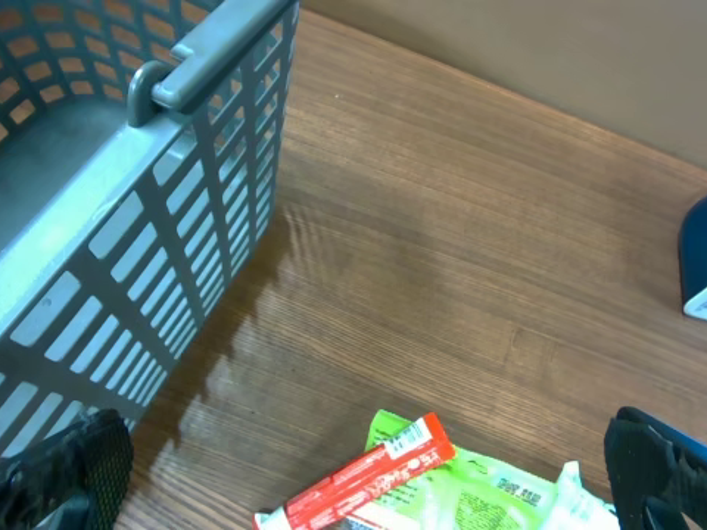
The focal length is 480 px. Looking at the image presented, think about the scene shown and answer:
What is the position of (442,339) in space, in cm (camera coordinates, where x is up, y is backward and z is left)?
(-6.5, -41.7, -7.8)

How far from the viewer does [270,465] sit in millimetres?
360

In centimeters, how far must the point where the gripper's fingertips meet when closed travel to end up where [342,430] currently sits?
29.7

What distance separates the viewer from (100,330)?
0.686 ft

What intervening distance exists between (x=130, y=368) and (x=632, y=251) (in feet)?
1.523

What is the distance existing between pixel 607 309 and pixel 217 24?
417 mm

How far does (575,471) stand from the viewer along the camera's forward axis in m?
0.362

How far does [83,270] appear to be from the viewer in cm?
17.2

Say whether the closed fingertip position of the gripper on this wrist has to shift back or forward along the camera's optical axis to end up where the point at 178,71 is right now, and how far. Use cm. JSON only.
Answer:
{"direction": "forward", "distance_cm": 7.0}

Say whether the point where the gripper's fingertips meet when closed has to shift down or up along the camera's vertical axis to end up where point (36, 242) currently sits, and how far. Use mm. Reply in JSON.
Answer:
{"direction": "up", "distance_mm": 41}

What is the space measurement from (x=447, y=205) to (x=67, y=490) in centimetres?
43.4

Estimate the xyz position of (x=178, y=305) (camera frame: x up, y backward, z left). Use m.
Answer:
(-0.024, -0.287, 0.103)

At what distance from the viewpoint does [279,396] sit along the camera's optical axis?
1.255 ft

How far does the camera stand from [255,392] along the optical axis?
0.382m

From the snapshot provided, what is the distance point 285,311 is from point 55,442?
335 mm

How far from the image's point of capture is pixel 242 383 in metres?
0.384

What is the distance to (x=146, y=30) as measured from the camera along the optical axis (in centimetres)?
35.4

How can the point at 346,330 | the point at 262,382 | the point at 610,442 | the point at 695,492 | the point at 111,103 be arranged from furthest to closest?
the point at 111,103 > the point at 346,330 > the point at 262,382 > the point at 610,442 > the point at 695,492

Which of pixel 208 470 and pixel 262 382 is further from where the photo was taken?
pixel 262 382

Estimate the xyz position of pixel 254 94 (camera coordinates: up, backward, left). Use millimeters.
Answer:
(84, -239, 49)

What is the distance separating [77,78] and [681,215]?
0.622 meters

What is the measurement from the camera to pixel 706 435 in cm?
40.2

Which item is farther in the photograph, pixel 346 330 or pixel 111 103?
pixel 111 103

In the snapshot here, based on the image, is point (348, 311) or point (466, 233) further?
point (466, 233)

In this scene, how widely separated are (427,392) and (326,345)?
0.093 metres

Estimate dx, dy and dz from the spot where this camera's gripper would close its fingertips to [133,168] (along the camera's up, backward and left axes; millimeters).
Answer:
(66, -65, 75)

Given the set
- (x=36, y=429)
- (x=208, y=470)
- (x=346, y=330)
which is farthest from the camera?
(x=346, y=330)
